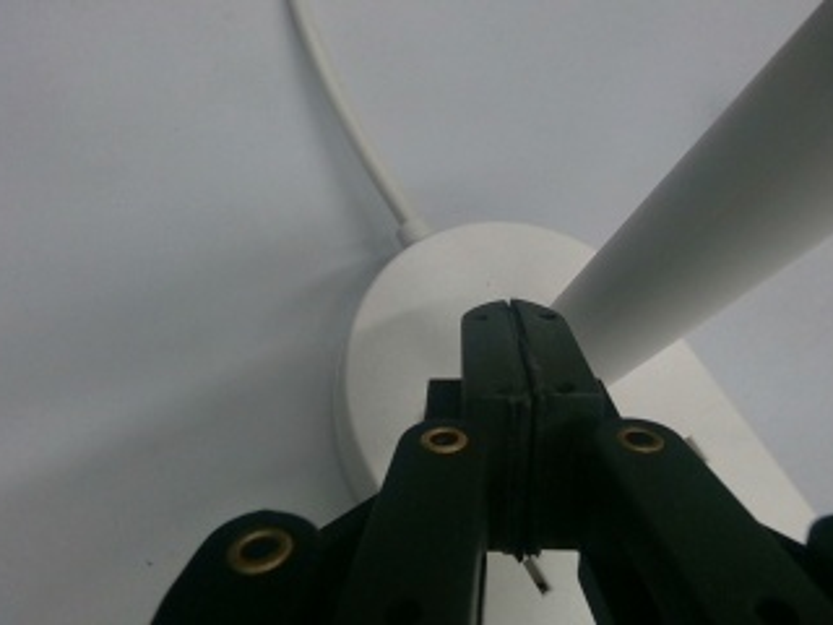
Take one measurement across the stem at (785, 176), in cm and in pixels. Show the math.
Physical size ≈ 2.1 cm
Edges: (735, 100), (826, 237)
Apparent size = √((826 − 735)² + (237 − 100)²) = 164 px
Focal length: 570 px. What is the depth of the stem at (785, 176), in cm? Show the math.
Distance = focal length × physical size ÷ apparent size = 570 × 2.1 ÷ 164 = 7.3 cm
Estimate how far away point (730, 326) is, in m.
0.21
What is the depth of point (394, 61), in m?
0.23
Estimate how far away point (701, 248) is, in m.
0.08
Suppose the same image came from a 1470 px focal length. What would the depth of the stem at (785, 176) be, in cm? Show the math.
Distance = focal length × physical size ÷ apparent size = 1470 × 2.1 ÷ 164 = 18.8 cm
